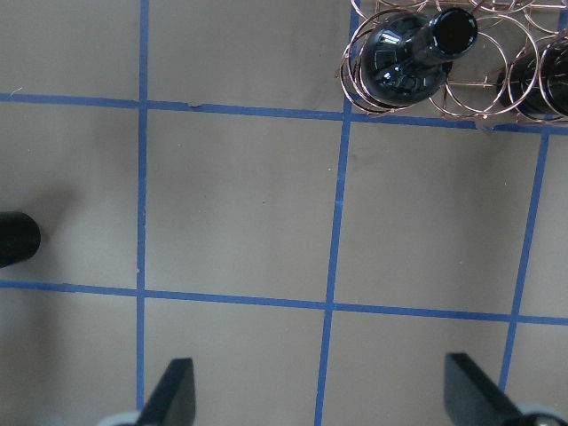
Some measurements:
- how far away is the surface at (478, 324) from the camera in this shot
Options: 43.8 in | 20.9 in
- 20.9 in
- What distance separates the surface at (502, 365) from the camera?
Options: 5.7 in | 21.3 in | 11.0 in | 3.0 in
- 21.3 in
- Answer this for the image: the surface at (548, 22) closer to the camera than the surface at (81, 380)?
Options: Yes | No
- Yes
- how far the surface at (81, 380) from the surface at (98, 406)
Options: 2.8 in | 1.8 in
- 1.8 in
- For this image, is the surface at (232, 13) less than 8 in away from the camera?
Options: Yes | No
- No
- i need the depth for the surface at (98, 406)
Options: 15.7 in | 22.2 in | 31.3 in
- 22.2 in
